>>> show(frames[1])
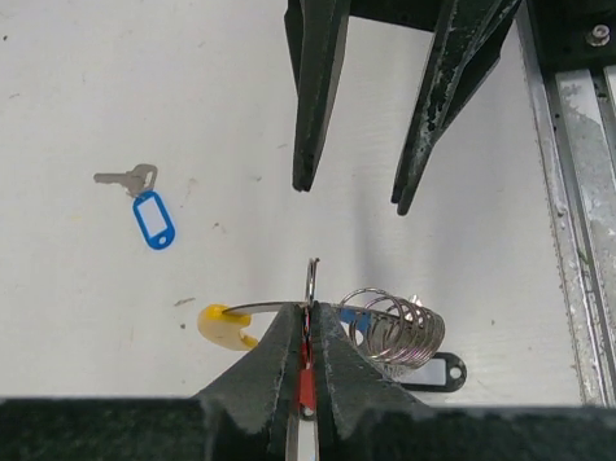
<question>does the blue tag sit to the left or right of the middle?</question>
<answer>left</answer>
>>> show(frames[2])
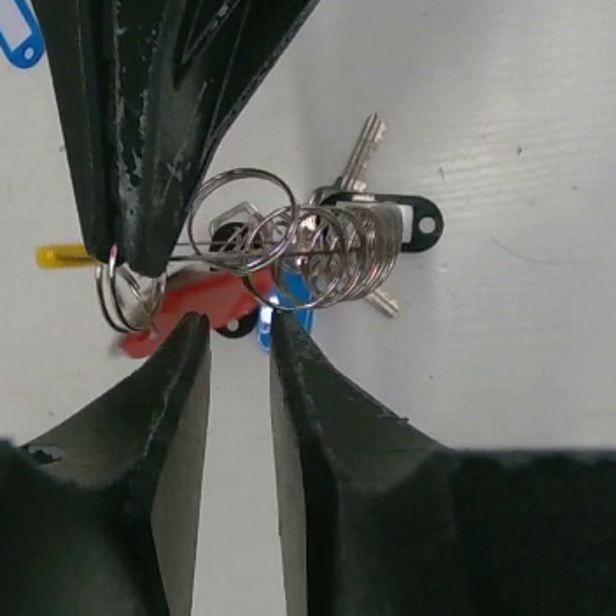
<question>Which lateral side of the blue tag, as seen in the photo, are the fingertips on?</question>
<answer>right</answer>
